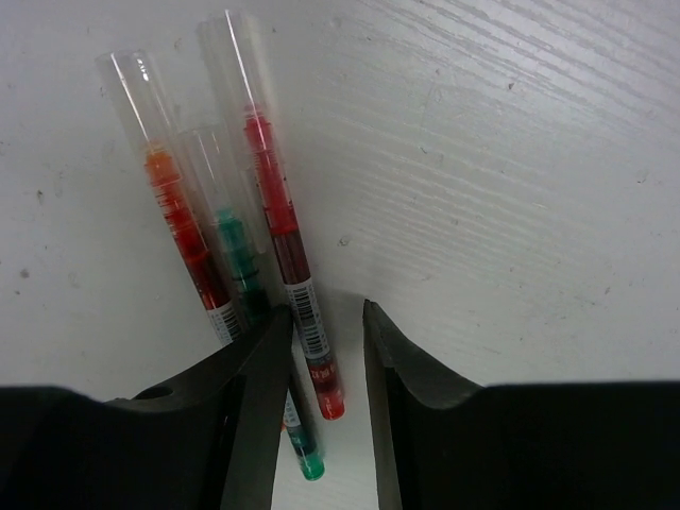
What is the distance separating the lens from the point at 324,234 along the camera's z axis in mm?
144

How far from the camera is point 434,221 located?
0.14 meters

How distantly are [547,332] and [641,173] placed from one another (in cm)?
6.2

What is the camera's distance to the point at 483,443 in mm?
33

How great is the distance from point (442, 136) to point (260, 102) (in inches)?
2.29

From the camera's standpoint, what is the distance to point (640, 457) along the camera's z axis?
30mm

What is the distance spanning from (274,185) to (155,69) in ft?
0.16

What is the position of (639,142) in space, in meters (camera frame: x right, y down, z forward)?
(0.095, -0.037, 0.133)

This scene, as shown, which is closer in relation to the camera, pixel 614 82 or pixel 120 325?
pixel 614 82

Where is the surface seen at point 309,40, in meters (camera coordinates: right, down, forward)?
(-0.010, -0.065, 0.124)

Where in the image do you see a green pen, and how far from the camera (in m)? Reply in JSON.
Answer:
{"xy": [236, 250], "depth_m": 0.141}

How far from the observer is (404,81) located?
12.8 centimetres

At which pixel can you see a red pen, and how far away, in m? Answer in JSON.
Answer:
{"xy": [278, 228], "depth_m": 0.138}

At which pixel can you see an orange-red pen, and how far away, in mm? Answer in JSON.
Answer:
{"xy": [183, 228], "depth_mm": 138}

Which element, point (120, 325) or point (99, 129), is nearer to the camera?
point (99, 129)

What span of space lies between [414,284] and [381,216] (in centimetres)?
2.8

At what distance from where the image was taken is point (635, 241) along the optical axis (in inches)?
5.66

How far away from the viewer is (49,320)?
156 millimetres

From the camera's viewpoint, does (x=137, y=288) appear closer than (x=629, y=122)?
No

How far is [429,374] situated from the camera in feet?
0.27
